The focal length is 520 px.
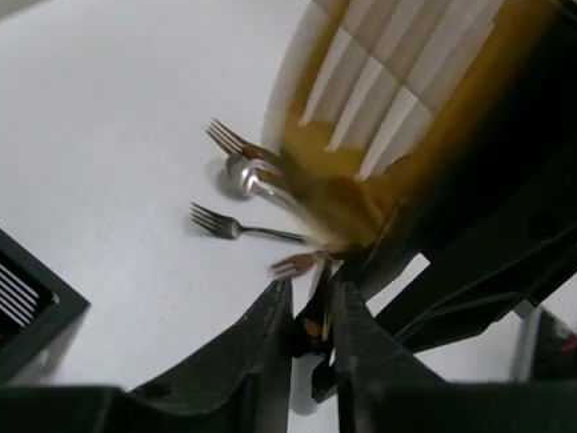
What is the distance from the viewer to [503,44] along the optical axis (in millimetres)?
140

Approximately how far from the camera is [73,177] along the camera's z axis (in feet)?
1.64

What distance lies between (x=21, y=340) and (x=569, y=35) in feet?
0.97

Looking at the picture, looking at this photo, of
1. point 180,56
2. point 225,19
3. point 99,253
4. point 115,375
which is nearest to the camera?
point 115,375

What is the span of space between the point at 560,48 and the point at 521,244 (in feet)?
0.18

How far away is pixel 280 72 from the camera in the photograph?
0.71 m

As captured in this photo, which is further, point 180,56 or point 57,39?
point 180,56

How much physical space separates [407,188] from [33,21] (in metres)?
0.54

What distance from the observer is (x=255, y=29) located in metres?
0.73

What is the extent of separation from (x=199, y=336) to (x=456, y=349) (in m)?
0.33

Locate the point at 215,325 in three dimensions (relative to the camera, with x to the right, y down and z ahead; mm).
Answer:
(-68, 103, 493)

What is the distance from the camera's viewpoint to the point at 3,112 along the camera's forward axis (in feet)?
1.63

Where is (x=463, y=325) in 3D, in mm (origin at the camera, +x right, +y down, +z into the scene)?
(62, 39, 179)

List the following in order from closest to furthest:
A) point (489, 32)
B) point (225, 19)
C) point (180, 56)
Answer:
1. point (489, 32)
2. point (180, 56)
3. point (225, 19)

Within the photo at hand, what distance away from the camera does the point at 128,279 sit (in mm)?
476

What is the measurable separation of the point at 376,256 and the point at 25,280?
24.7cm

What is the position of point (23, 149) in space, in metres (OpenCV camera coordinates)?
(-0.238, -0.059, 0.489)

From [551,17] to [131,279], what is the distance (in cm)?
41.6

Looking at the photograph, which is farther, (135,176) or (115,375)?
(135,176)

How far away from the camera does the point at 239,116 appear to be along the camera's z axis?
0.64 metres

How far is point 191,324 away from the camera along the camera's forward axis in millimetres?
483

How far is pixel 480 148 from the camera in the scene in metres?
0.15

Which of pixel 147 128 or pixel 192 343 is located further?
pixel 147 128
